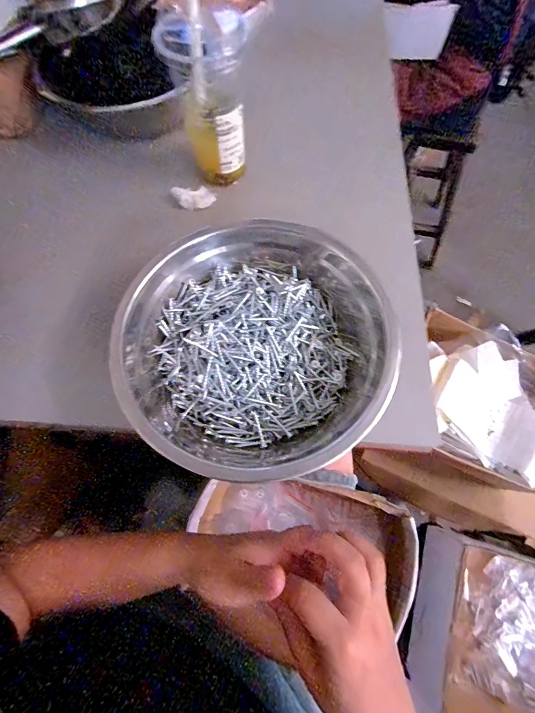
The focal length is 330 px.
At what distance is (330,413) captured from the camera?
12.46 inches

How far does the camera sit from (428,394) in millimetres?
621

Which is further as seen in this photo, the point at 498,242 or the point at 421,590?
the point at 498,242

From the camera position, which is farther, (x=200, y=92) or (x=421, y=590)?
(x=421, y=590)

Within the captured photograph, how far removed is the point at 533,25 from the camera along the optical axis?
2.349 feet

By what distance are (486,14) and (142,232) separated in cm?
89.2

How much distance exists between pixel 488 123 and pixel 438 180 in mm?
209

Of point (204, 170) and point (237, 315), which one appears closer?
point (237, 315)

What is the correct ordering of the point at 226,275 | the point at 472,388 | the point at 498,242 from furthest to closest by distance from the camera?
the point at 498,242, the point at 472,388, the point at 226,275

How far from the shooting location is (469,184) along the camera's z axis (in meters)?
1.006

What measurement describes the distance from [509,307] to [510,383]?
0.623m

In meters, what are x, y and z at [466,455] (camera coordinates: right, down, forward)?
(0.360, 0.180, 0.595)

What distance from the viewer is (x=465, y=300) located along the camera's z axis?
4.003 feet

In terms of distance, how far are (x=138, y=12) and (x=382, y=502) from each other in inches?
27.74

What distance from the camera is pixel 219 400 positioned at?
30.4 centimetres

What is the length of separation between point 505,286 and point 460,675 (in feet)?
3.455

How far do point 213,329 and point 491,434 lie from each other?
57.6 cm

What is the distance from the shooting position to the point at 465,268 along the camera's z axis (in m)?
1.150

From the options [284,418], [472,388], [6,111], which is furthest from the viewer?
[472,388]

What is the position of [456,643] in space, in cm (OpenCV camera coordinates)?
(27.1, 41.2, 47.2)

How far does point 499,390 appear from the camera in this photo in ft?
2.073

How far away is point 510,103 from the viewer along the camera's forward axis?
822mm

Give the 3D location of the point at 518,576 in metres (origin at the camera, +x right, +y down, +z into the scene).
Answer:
(0.357, 0.313, 0.467)
